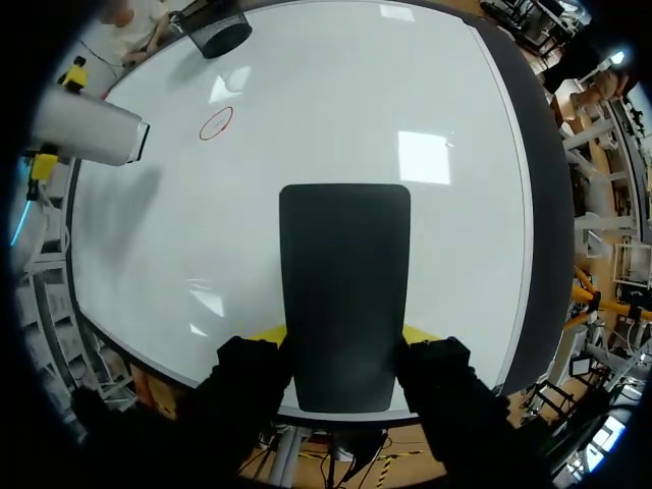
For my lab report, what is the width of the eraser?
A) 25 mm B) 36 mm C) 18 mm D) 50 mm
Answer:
D)
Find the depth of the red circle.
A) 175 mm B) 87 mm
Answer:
A)
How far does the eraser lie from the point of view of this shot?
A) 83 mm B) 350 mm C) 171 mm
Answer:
A)
